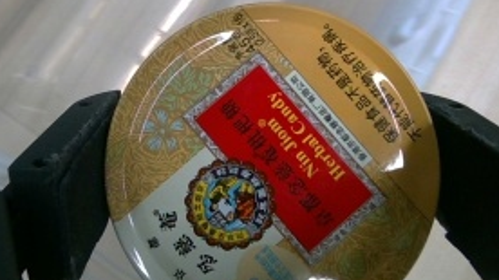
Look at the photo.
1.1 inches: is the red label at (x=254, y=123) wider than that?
nope
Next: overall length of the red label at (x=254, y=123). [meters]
0.034 meters
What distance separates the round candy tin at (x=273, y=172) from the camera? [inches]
3.0 inches
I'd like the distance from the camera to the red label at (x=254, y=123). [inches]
3.1 inches
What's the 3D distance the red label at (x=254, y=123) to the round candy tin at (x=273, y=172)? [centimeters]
1.0 centimeters
